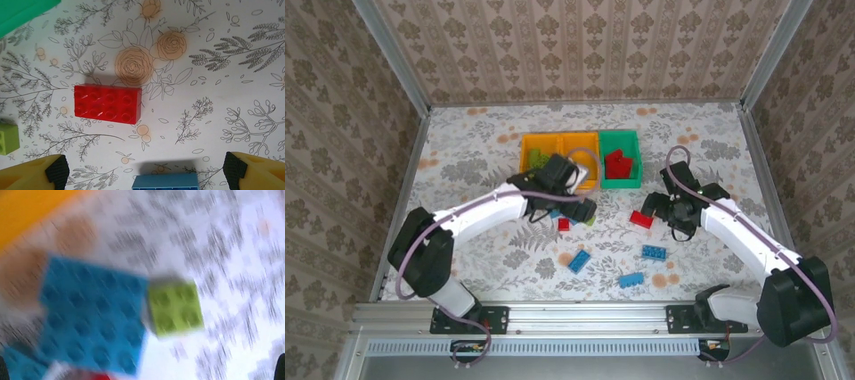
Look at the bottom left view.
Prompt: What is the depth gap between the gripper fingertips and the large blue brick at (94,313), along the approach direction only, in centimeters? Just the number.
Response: 6.9

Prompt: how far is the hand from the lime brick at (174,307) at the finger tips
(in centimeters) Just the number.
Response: 8.3

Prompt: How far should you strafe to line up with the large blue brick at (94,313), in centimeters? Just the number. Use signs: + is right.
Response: -2.7

